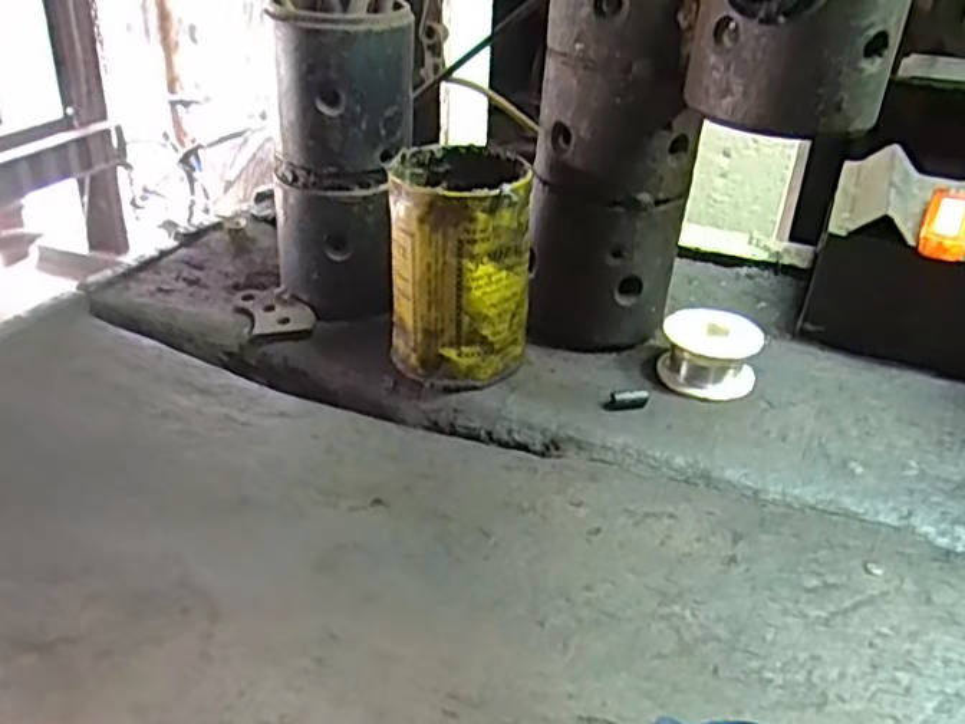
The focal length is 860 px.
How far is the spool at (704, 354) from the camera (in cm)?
47.9
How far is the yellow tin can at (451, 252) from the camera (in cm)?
47.1
